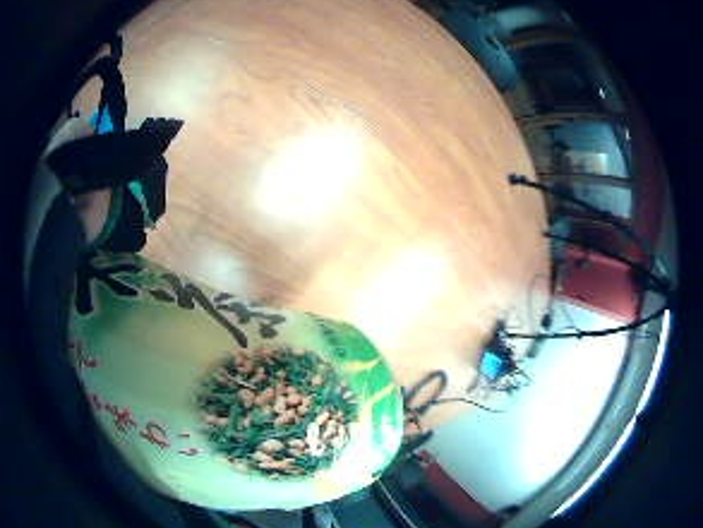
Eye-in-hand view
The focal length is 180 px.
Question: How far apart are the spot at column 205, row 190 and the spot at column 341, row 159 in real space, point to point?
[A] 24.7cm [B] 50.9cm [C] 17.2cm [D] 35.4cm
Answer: [C] 17.2cm

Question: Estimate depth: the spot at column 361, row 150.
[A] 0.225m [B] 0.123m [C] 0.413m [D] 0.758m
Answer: [A] 0.225m

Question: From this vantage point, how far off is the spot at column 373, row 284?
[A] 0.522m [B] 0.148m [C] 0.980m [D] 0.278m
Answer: [D] 0.278m

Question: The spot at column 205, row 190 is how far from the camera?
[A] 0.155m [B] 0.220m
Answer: [A] 0.155m

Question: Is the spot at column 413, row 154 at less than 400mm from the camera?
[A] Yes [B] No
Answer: [A] Yes

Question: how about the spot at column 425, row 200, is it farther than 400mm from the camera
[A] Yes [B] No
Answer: [B] No

